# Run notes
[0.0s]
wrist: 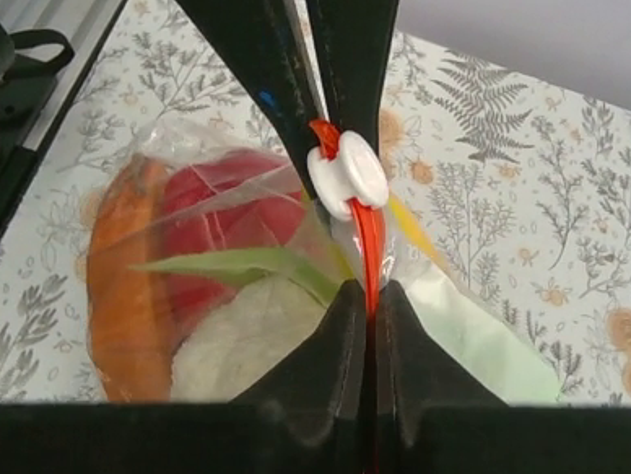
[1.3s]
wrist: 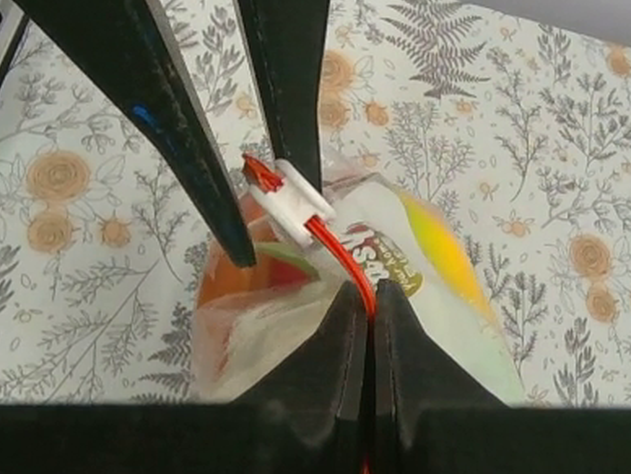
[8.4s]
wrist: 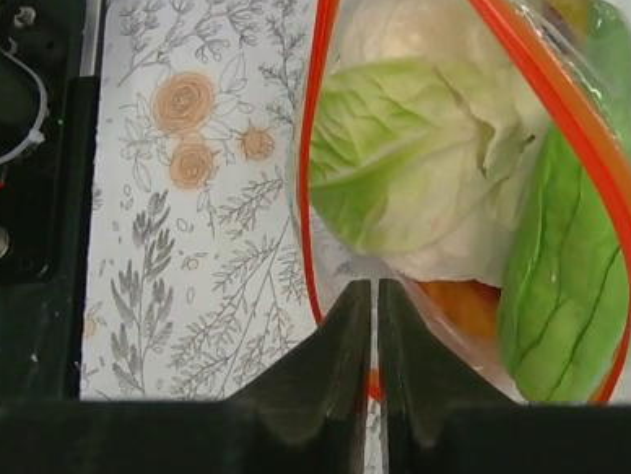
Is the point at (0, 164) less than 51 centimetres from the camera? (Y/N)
Y
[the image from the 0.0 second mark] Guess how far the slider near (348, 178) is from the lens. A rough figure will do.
12 centimetres
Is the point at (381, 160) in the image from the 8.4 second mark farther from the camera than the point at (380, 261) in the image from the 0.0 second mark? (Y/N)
Y
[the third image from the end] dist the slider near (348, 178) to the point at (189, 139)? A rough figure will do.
38 centimetres
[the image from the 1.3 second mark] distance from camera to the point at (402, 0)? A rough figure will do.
58 centimetres
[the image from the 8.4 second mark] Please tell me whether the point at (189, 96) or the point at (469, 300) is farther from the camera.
The point at (189, 96)
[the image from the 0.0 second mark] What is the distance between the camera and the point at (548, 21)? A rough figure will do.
59 centimetres
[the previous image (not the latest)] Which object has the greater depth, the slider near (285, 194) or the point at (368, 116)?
The point at (368, 116)
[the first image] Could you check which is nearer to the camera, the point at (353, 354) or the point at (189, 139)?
The point at (353, 354)
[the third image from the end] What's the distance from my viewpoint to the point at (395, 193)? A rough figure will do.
51 centimetres
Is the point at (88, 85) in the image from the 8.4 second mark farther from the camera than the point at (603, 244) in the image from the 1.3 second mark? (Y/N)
N
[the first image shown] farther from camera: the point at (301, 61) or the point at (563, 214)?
The point at (563, 214)
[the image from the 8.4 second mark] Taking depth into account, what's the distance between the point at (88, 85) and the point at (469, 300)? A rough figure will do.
29 centimetres
